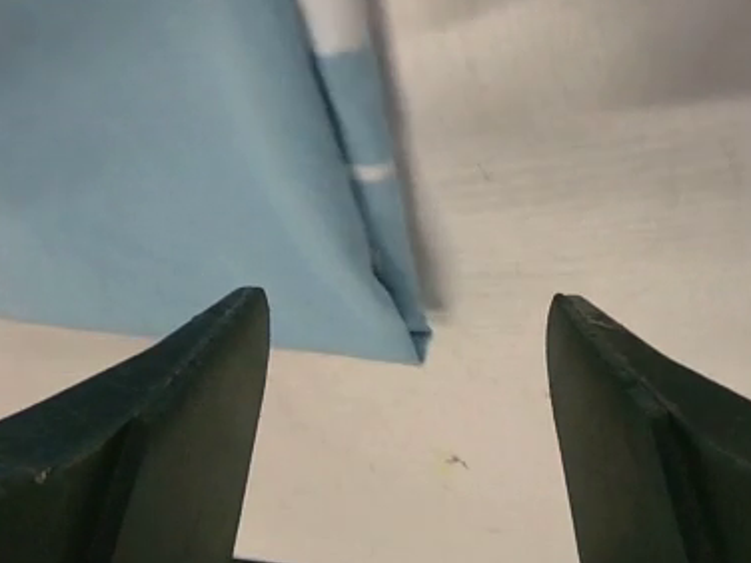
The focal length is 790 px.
Q: How far do I need to slide sideways to line up with the blue cloth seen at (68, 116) (cm)?
A: That's 9.9 cm to the left.
Q: Could you estimate how far the blue cloth is from the camera (cm)?
A: The depth is 22.7 cm.
